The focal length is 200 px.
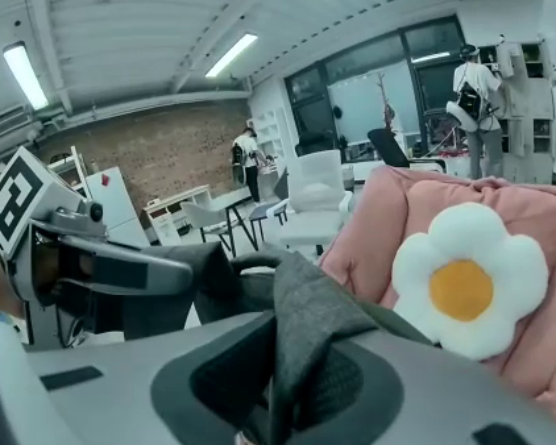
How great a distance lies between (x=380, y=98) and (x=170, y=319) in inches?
162.67

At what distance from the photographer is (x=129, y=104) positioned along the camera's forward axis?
8.812 feet

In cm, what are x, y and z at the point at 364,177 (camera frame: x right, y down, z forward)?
(168.6, -88.4, 363.0)

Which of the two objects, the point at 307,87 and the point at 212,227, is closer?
the point at 212,227

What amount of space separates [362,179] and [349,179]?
0.53 meters

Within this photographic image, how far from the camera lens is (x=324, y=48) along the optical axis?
9.247 ft

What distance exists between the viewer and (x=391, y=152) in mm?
1396

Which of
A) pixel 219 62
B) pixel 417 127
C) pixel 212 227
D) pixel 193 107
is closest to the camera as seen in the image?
pixel 212 227

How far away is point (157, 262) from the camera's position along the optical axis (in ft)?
0.43

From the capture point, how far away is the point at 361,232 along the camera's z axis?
1.676 feet

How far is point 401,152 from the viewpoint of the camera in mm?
1492

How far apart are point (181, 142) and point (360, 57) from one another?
3873mm

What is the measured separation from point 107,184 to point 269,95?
375.6 centimetres

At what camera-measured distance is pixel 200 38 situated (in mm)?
2121

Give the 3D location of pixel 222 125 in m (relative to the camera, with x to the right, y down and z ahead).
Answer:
(-1.316, -2.248, 4.259)

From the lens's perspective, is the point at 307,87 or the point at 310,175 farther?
the point at 307,87

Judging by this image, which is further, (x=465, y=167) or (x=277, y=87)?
(x=277, y=87)

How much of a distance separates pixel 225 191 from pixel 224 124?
160.2 centimetres

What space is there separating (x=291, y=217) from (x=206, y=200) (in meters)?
2.65

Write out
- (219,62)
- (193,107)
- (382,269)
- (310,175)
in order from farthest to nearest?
1. (193,107)
2. (219,62)
3. (310,175)
4. (382,269)

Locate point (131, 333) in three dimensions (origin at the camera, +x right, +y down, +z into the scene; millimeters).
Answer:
(-136, 104, 148)

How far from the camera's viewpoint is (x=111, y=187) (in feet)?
8.20

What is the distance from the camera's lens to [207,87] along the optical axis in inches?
144.45
